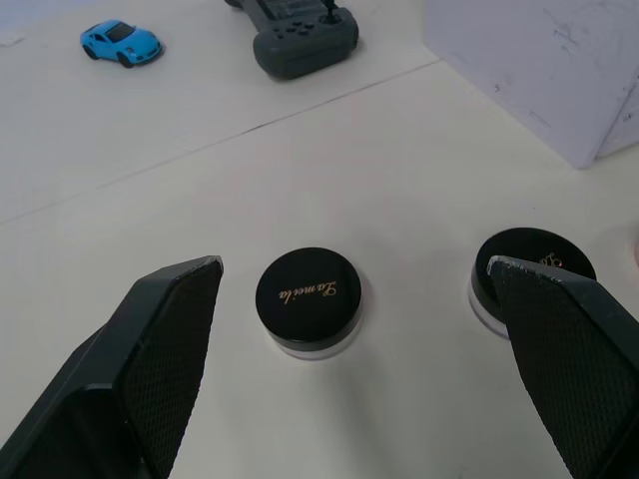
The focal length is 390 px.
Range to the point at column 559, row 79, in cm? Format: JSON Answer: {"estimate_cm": 22.9}
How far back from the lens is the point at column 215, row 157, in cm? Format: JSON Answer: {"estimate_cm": 30.3}
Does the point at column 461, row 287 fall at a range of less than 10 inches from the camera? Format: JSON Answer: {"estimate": true}
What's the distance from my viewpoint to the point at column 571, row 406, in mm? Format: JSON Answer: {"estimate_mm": 70}
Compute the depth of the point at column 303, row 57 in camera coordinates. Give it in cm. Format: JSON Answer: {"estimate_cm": 33.3}
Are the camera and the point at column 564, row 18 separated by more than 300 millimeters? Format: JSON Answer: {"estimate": false}
